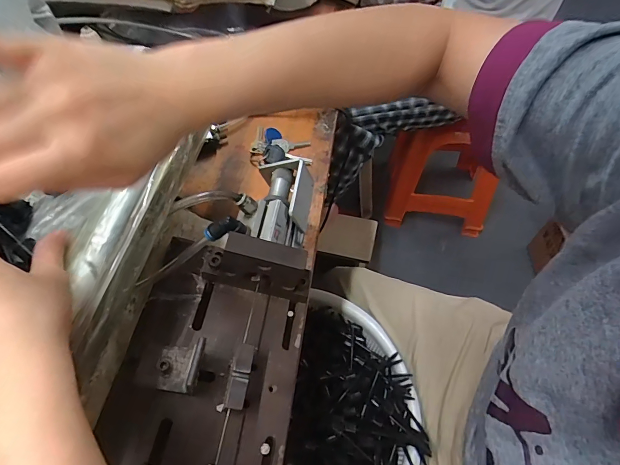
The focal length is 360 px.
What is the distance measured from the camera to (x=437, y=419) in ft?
1.481

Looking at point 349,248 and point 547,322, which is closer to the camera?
point 547,322

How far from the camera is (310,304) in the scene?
1.981ft

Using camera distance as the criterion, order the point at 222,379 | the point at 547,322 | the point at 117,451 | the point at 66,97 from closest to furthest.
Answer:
the point at 66,97
the point at 547,322
the point at 117,451
the point at 222,379

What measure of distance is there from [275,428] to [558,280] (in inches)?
9.79

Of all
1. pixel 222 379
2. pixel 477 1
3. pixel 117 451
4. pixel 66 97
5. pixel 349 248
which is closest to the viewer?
pixel 66 97

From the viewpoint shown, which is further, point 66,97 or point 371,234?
point 371,234

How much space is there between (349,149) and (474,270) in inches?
31.53

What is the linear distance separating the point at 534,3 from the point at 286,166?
667mm

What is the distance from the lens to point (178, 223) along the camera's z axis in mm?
397

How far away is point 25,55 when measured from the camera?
0.180 metres

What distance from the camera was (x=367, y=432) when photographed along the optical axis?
0.446 metres

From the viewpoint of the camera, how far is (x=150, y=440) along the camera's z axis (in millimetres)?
281

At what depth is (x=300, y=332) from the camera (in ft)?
1.171

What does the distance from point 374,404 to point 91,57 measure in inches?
17.98

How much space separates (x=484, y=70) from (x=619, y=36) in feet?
0.231

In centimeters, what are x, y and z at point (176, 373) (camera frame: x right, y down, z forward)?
(-11.2, 11.8, 30.4)

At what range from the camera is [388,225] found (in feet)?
4.292

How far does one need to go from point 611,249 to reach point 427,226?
110.9 cm

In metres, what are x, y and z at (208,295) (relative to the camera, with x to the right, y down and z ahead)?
(-0.098, 0.061, 0.351)

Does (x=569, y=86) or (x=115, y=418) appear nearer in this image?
(x=569, y=86)

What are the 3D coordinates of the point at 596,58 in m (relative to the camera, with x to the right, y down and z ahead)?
(0.162, -0.099, 0.206)

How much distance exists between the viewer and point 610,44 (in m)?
0.206
